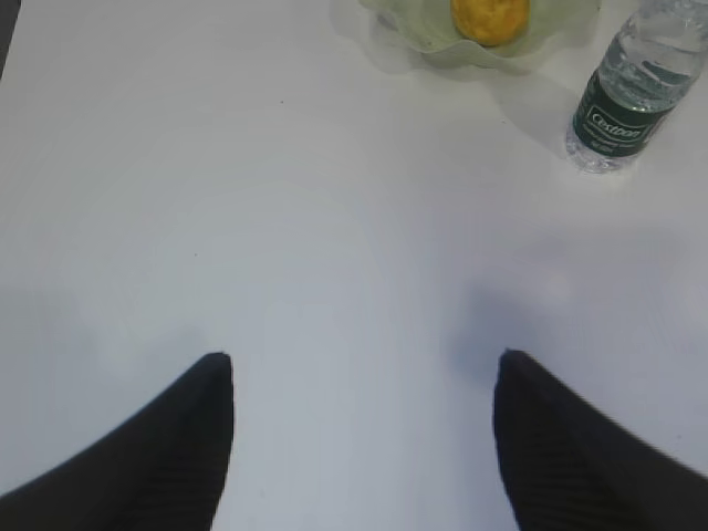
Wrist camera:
Identify the one closer to the camera: the surface at (572, 495) or the surface at (178, 343). Answer in a sentence. -> That's the surface at (572, 495).
How far away from the viewer does the bare white tabletop at pixel (277, 221) sit? Answer in millimetres. Answer in a sentence. -> The bare white tabletop at pixel (277, 221) sits about 435mm away.
How far away does the surface at (410, 309) sit from the point where this was shot? Answer in millimetres. Tell me briefly. -> Maybe 401mm.
How far is the surface at (503, 274) from where the picture was taken? Answer in millimetres. Tell me briefly. -> Approximately 410mm.
the surface at (20, 501) or the surface at (461, 82) nearer to camera
Answer in a sentence. -> I'd say the surface at (20, 501).
Give me the depth of the surface at (211, 169). Answer in millimetres. Tell me briefly. -> 459mm from the camera.
distance the bare white tabletop at pixel (277, 221) and the surface at (461, 82)
Answer in millimetres. Tell me briefly. -> Straight line: 210mm.
